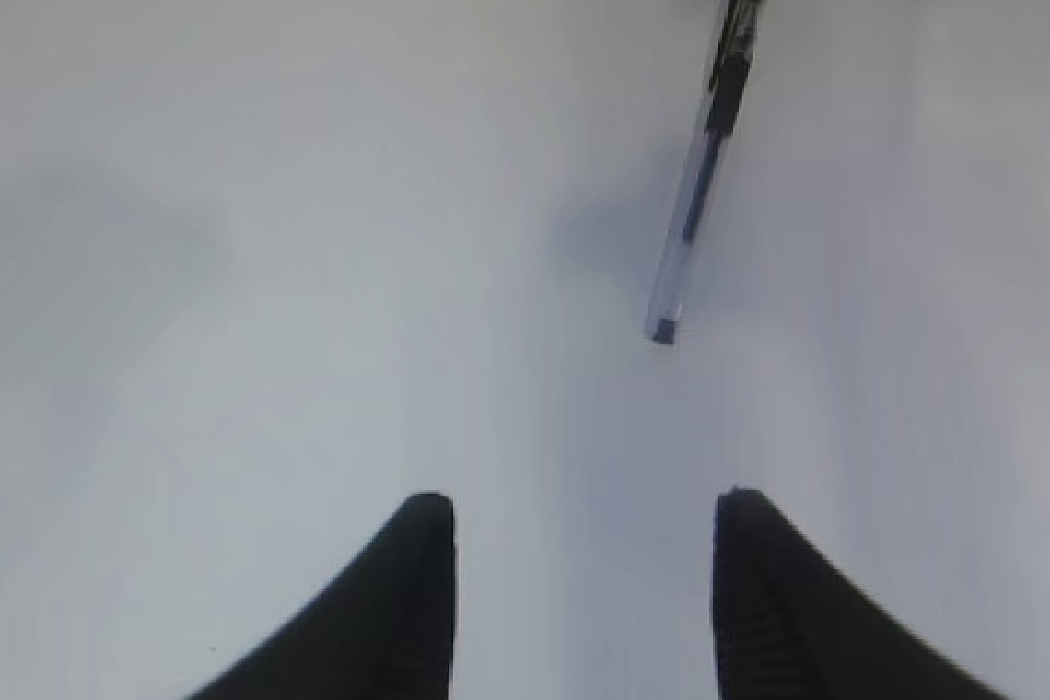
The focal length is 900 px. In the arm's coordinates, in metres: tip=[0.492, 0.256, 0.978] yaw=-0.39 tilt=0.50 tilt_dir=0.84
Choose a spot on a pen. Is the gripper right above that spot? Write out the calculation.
Pen: pixel (739, 34)
Going straight down, the gripper lands at: (474, 464)
Gap right in the image ~ 0.098 m
Gap up in the image ~ 0.162 m
Image right, in the arm's axes = (cos(yaw), sin(yaw)) = (cos(-0.39), sin(-0.39)) = (0.925, -0.380)
Image up, in the arm's axes = (-sin(yaw), cos(yaw)) = (0.380, 0.925)
Move = gap right * image right + gap up * image up = 0.098 * (0.925, -0.380) + 0.162 * (0.380, 0.925) = (0.152, 0.113) m
New position = tip + move = (0.492, 0.256) + (0.152, 0.113) = (0.644, 0.369) m
Length of the move = sqrt(0.152**2 + 0.113**2) = 0.189 m
Lined up (within 0.02 m)? 0.189 >= 0.02, so no
